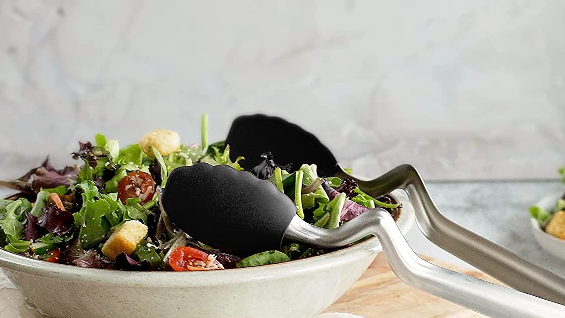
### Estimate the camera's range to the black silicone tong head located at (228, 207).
0.806 m

